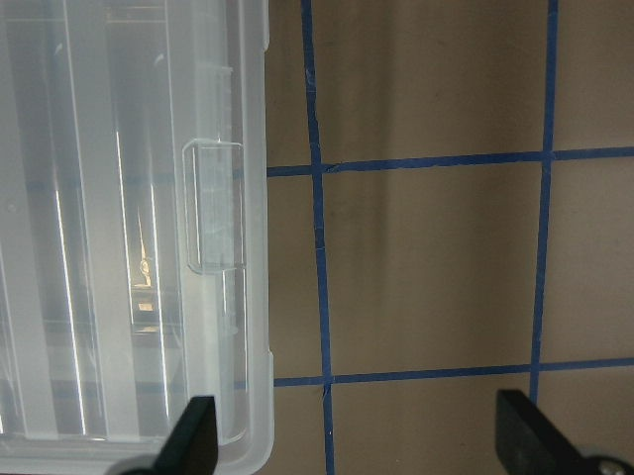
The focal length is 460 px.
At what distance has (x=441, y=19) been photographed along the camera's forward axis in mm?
444

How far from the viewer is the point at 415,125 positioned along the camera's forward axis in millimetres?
465

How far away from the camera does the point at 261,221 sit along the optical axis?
0.987ft

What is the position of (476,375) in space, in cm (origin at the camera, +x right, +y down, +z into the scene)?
(18.0, 15.8, 52.6)

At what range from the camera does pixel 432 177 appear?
47.7 centimetres

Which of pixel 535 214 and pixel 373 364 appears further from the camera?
pixel 373 364

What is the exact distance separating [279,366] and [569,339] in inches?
12.89

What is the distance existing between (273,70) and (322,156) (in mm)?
96

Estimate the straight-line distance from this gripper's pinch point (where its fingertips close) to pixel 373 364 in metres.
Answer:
0.375

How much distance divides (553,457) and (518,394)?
30mm

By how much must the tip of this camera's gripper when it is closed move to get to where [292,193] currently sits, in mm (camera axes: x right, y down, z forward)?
(-39, -103, 318)

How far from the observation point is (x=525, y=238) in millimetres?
493

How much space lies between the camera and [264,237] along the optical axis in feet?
0.997

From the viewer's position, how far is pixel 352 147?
1.539 ft

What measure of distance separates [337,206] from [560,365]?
0.316 metres

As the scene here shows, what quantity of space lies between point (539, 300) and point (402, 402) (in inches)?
7.54

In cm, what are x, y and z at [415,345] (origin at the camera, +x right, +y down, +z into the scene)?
(10.8, 12.2, 51.7)

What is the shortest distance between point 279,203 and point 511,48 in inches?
10.85

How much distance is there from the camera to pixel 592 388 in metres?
0.532

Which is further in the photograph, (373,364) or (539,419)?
(373,364)

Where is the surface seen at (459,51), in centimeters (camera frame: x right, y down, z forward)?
(13.7, -18.2, 45.1)

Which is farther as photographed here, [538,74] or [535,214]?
[535,214]

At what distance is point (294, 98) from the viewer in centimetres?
45.8

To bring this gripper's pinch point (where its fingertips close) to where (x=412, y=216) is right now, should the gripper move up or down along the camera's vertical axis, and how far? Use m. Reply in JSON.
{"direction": "up", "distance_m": 0.080}

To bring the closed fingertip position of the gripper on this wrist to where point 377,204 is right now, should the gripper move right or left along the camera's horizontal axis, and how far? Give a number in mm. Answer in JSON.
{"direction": "right", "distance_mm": 50}
